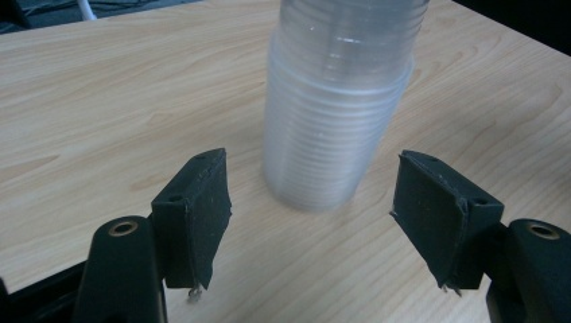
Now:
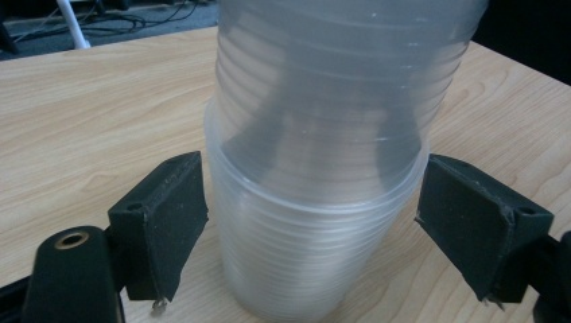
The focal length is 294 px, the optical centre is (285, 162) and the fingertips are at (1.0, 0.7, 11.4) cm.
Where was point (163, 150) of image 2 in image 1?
[206, 95]
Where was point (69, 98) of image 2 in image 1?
[121, 56]
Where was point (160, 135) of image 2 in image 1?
[202, 84]
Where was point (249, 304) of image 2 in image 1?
[284, 199]
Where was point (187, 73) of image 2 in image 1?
[216, 36]
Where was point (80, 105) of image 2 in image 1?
[131, 61]
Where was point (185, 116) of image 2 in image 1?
[220, 70]
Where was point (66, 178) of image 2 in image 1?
[133, 115]
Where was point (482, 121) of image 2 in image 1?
[472, 78]
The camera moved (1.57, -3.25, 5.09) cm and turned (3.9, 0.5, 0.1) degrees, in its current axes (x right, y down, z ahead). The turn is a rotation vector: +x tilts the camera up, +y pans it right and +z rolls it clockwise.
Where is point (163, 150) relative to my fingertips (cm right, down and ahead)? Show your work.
Same point in image 1: (206, 95)
Lens distortion: small
With the camera's turn undone = (206, 95) rotated by (-3.9, -0.5, -0.1) degrees = (204, 116)
Parallax in x = 204 - 163 = 41 px
Pixels from centre = 204 - 285 = -81 px
Depth = (focal length · move right - pixels from centre · move ahead) / parallax = (294 · 1.57 - (-81) · 5.09) / 41 = (461.58 - (-412.29)) / 41 = 873.87 / 41 = 21.3 cm
Right of the camera = (x - centre x) · depth / focal length = (163 - 285) · 21.3 / 294 = -8.8 cm
Down from the camera = (y - centre y) · depth / focal length = (150 - 162) · 21.3 / 294 = -0.9 cm
Offset = (right, down, depth) - fingertips = (-8.8, -0.9, 21.3) - (1.0, 0.7, 11.4) = (-9.8, -1.6, 9.9) cm
Between the fingers? no
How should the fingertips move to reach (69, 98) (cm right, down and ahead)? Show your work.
Same point in image 1: (121, 56)
Lens distortion: small
With the camera's turn undone = (121, 56) rotated by (-3.9, -0.5, -0.1) degrees = (121, 78)
Parallax in x = 121 - 69 = 52 px
Pixels from centre = 121 - 285 = -164 px
Depth = (focal length · move right - pixels from centre · move ahead) / parallax = (294 · 1.57 - (-164) · 5.09) / 52 = (461.58 - (-834.76)) / 52 = 1296.34 / 52 = 24.9 cm
Right of the camera ≈ -18.5 cm
Down from the camera ≈ -5.4 cm
Offset = (right, down, depth) - fingertips = (-18.5, -5.4, 24.9) - (1.0, 0.7, 11.4) = (-19.5, -6.1, 13.5) cm
Between the fingers? no
